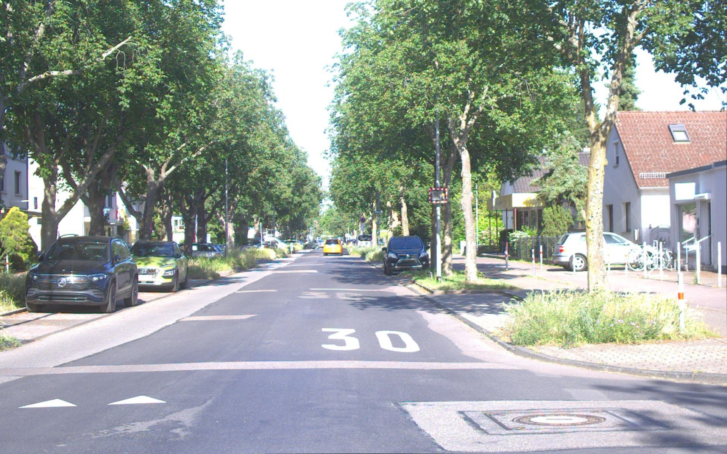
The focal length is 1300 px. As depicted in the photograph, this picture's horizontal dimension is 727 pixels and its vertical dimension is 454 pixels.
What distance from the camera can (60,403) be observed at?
11.8 meters

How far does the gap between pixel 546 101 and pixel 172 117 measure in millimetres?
10297

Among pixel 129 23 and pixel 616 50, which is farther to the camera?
pixel 129 23

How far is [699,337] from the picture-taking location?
1711 centimetres

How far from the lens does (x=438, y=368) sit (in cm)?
1480

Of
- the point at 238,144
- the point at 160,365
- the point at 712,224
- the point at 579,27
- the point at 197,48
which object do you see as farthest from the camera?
the point at 238,144

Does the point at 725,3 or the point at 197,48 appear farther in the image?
the point at 197,48

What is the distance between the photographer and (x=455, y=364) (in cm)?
1572

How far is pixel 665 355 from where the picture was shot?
15.6 m

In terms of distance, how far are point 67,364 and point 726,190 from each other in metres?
30.3

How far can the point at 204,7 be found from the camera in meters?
36.2

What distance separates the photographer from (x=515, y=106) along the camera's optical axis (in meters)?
41.6

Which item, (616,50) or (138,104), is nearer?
(616,50)

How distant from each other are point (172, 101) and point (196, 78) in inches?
56.0

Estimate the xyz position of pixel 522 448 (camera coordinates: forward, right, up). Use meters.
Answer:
(8.89, 1.10, -1.54)

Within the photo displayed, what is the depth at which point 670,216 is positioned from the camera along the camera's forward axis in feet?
167

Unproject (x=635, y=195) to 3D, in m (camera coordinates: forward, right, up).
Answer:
(54.19, 11.47, 1.11)

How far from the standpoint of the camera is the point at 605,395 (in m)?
12.2

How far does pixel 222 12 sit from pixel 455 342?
813 inches

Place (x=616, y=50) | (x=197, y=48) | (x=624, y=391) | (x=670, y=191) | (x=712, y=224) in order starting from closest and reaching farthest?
1. (x=624, y=391)
2. (x=616, y=50)
3. (x=197, y=48)
4. (x=712, y=224)
5. (x=670, y=191)

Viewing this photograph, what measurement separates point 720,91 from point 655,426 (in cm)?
1104

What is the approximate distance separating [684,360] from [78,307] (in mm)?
17698

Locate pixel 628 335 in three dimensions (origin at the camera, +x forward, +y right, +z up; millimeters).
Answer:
(16707, 3442, -1453)
